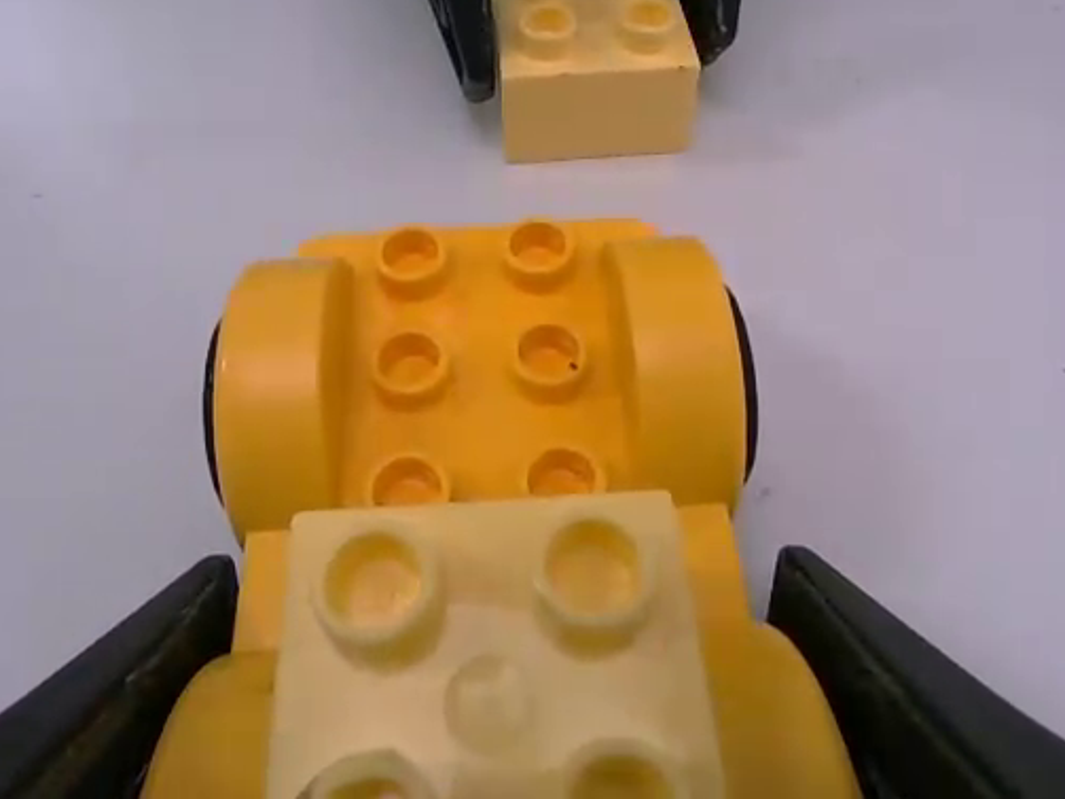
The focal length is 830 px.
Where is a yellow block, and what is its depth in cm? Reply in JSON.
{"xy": [401, 365], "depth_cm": 9.8}
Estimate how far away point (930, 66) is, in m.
0.157
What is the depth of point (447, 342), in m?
0.100
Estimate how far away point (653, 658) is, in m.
0.062
